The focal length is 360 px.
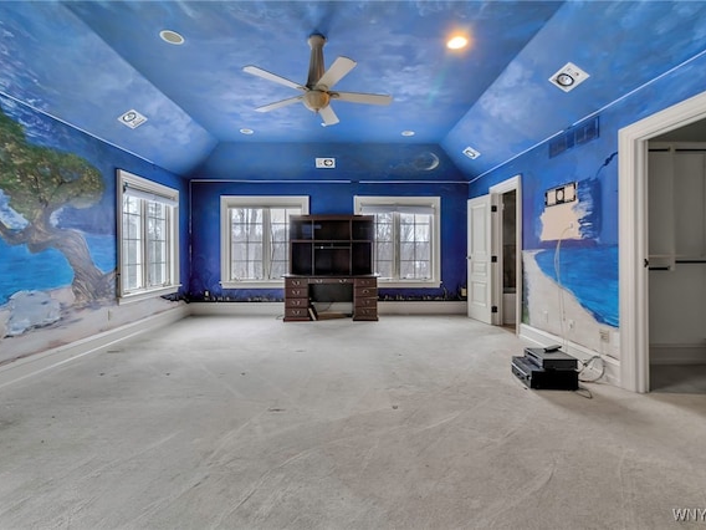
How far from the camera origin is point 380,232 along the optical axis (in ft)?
23.0

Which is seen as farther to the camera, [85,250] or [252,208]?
[252,208]

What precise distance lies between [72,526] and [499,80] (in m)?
4.77

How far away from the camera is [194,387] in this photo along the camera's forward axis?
10.1 feet

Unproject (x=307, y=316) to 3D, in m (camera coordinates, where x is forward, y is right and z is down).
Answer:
(6.20, -0.79, 0.90)

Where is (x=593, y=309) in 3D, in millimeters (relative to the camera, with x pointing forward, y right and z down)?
(3491, 2329, 428)

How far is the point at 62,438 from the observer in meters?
2.20

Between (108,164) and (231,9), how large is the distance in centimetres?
286

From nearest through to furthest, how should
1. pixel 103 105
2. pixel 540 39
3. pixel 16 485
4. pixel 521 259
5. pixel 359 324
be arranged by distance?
1. pixel 16 485
2. pixel 540 39
3. pixel 103 105
4. pixel 521 259
5. pixel 359 324

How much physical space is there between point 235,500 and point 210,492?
15cm

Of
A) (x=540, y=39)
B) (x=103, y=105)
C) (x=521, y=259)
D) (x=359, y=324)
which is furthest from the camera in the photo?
(x=359, y=324)

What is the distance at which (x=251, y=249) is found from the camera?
6953 millimetres

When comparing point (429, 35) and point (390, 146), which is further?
point (390, 146)

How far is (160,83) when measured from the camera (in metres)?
3.94

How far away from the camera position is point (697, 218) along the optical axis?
363 cm

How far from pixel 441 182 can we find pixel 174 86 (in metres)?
4.69

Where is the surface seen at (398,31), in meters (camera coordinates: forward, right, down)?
(3.05, 0.39, -1.98)

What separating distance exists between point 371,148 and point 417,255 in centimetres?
223

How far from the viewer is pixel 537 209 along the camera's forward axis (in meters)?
4.52

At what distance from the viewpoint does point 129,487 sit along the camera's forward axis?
5.71 feet

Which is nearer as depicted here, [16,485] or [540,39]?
[16,485]

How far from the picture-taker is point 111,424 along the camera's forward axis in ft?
7.82

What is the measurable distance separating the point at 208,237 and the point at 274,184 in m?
1.60
